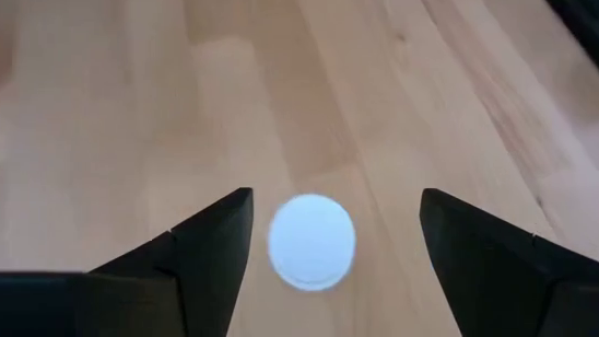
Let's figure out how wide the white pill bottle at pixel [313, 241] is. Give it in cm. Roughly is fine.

About 4 centimetres.

